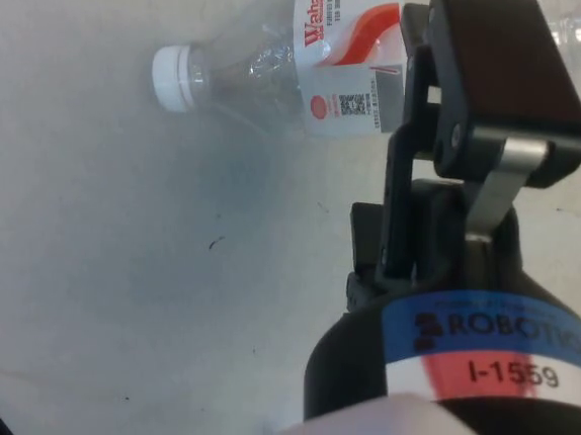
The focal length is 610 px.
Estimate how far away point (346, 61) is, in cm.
26.3
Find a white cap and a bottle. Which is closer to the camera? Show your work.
White cap: at (172, 80), depth ≈ 29.1 cm
Bottle: at (311, 61), depth ≈ 26.5 cm
Depths: 26.5 < 29.1
Closer: bottle
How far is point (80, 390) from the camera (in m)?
0.526
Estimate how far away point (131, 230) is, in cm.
40.3
